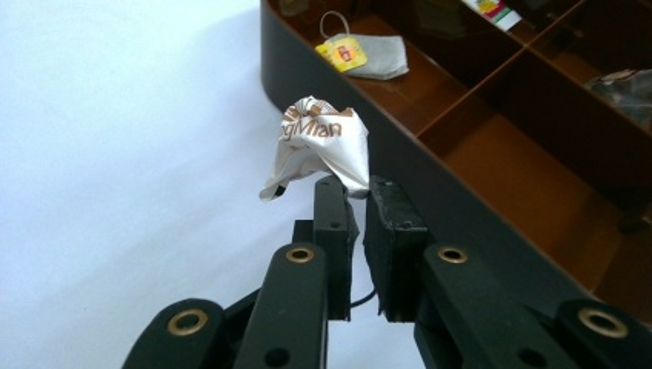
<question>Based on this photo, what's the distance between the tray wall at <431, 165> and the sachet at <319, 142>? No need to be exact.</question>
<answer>61mm</answer>
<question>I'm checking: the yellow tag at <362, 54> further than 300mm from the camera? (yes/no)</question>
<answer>No</answer>
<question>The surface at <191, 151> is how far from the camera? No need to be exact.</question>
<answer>191mm</answer>
